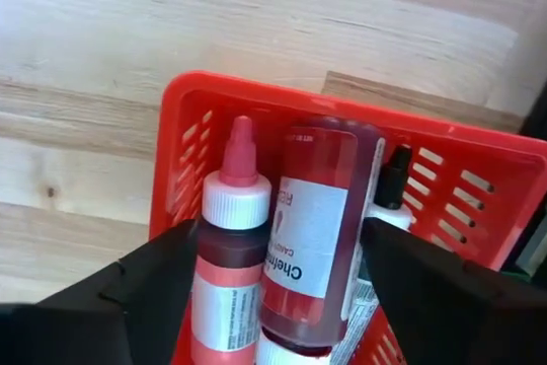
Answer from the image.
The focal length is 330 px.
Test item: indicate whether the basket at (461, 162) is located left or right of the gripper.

The basket at (461, 162)? right.

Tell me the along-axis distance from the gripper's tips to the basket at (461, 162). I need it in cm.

That'd be 2.0 cm.

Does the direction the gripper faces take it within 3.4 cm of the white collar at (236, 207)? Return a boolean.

true

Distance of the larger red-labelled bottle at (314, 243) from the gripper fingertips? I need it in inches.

The larger red-labelled bottle at (314, 243) is 0.3 in away.

